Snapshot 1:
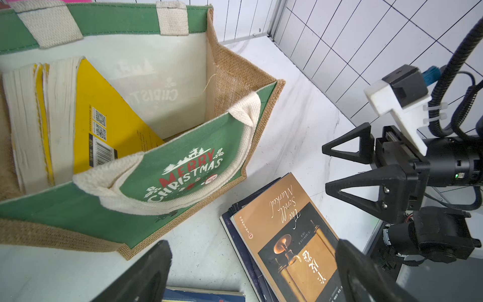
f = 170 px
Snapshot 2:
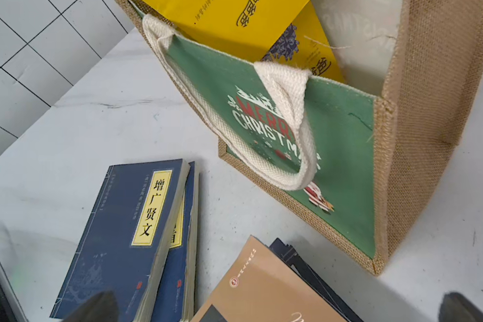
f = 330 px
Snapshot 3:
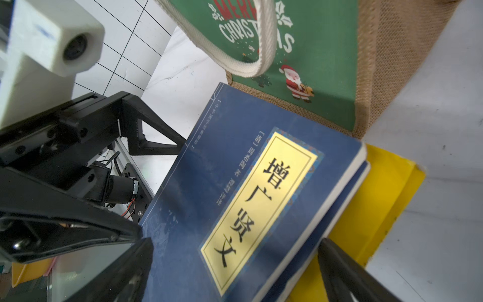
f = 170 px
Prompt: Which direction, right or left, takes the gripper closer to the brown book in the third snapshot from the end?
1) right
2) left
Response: 1

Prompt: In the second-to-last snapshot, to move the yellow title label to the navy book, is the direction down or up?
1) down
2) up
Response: 1

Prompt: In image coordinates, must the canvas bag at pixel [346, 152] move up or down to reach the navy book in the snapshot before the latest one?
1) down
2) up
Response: 1

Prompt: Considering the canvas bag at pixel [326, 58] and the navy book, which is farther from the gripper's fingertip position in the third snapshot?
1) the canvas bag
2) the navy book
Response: 1

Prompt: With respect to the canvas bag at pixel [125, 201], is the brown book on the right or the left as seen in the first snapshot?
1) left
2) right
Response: 2

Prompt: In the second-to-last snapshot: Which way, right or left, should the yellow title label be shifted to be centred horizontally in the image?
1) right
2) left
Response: 1

